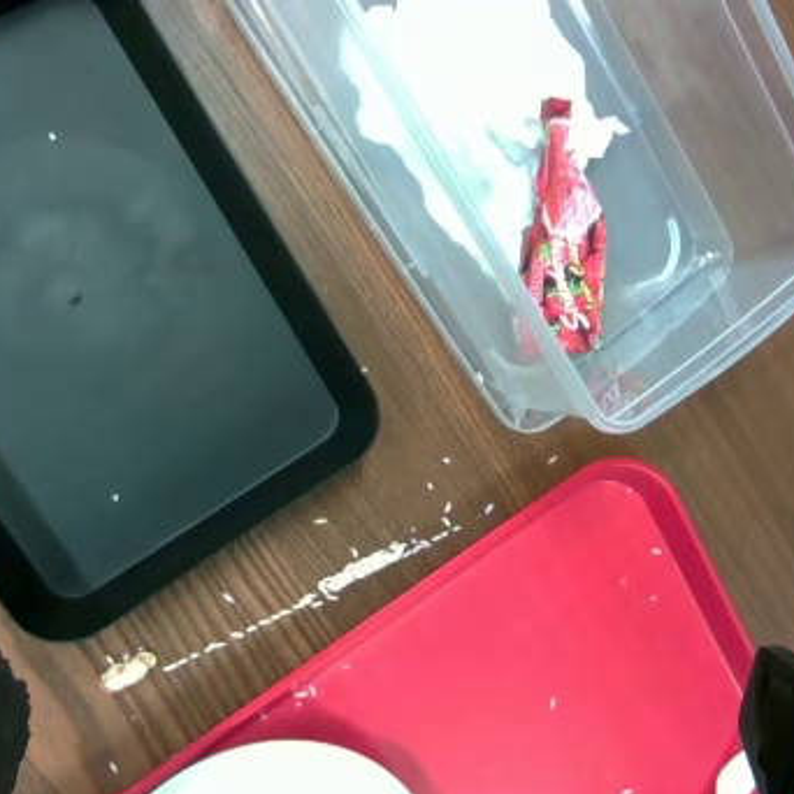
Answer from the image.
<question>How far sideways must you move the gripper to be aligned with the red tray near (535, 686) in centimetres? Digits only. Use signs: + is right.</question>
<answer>+8.7</answer>
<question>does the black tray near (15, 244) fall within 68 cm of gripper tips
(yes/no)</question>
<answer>yes</answer>
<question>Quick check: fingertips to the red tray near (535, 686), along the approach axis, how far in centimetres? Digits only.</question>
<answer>24.9</answer>
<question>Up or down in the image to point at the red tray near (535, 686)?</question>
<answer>down</answer>
